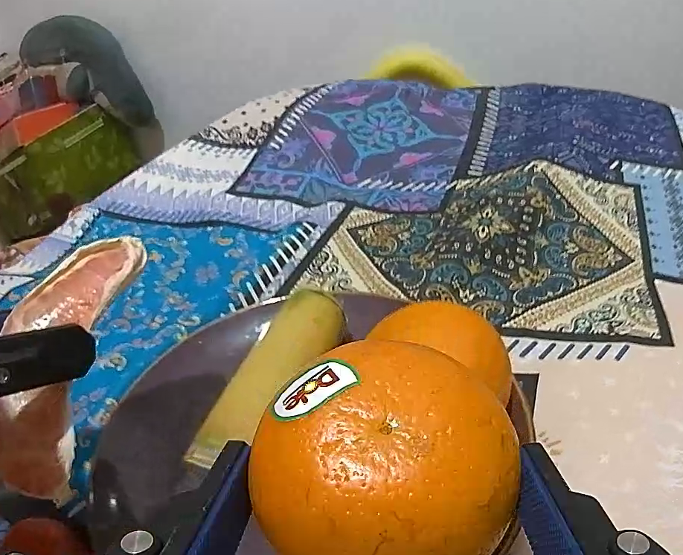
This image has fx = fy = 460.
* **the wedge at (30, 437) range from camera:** 12 cm
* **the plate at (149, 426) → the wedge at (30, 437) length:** 9 cm
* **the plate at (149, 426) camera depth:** 21 cm
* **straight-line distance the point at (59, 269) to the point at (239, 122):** 37 cm
